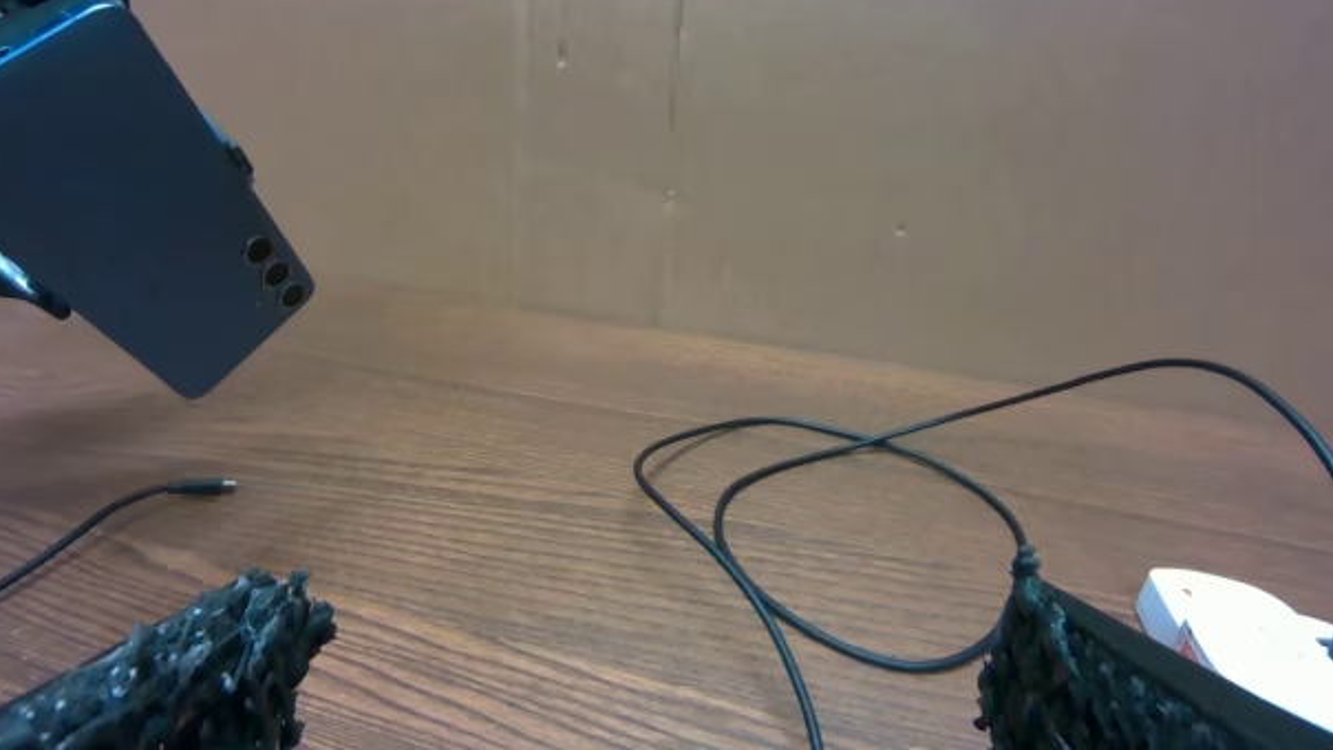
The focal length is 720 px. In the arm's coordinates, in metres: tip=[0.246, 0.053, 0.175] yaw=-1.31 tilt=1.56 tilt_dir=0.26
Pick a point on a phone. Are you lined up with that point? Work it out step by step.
Phone: at (111, 206)
Going straight down, the gripper lands: below the image
Offset right in the image ≈ -0.187 m
Offset up in the image ≈ 0.168 m
Image right, in the arm's axes = (cos(yaw), sin(yaw)) = (cos(-1.31), sin(-1.31)) = (0.258, -0.966)
Image up, in the arm's axes = (-sin(yaw), cos(yaw)) = (0.966, 0.258)
Move = offset right · image right + offset up · image up = -0.187 · (0.258, -0.966) + 0.168 · (0.966, 0.258) = (0.114, 0.224) m
New position = tip + move = (0.246, 0.053) + (0.114, 0.224) = (0.360, 0.277) m
Length of the move = √(0.114² + 0.224²) = 0.251 m
Lined up (within 0.02 m)? 0.251 ≥ 0.02, so no
